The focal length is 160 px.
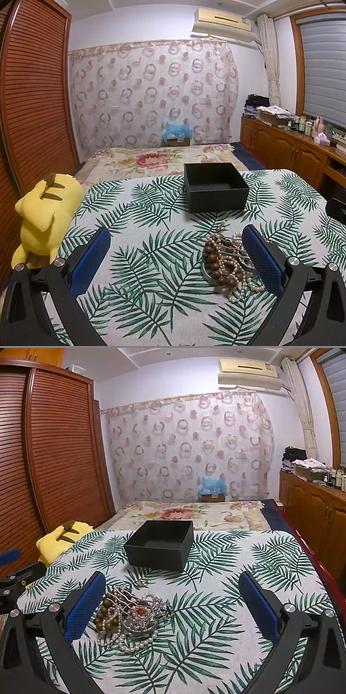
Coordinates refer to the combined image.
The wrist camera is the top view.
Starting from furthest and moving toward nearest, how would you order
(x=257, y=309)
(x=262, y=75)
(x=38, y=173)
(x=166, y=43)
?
(x=262, y=75)
(x=166, y=43)
(x=38, y=173)
(x=257, y=309)

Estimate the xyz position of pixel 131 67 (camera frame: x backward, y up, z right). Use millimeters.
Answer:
(-1747, 1363, -535)

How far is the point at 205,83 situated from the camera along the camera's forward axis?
76.62 inches

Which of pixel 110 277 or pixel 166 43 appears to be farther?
pixel 166 43

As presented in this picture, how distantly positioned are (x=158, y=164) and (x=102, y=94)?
140.3 centimetres

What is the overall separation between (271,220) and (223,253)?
0.15 m

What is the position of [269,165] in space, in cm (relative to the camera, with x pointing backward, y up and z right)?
(-169.3, 9.9, 113.7)

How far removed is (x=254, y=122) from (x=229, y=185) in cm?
189.8

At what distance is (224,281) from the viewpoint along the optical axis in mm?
177

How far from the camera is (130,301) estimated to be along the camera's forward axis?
0.17m

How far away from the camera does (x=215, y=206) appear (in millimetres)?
327

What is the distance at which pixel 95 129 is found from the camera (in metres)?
2.02

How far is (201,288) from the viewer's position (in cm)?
18.8

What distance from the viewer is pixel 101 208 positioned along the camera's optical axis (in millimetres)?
355

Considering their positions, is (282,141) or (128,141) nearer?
(282,141)

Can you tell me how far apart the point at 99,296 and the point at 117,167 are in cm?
107.8

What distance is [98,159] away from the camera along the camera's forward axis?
4.190 ft

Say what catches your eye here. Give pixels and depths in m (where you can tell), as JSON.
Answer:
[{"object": "yellow plush toy", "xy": [46, 210], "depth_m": 0.427}, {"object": "bed", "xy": [155, 159], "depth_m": 1.316}, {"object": "slatted wardrobe", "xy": [17, 119]}]
